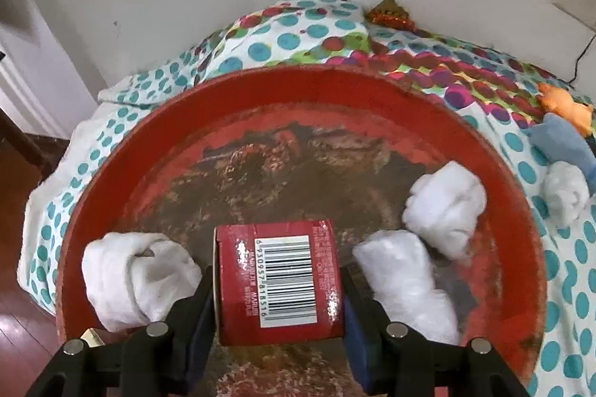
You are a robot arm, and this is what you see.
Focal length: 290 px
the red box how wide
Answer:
44 millimeters.
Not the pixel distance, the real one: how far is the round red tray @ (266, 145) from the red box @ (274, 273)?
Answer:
151 millimeters.
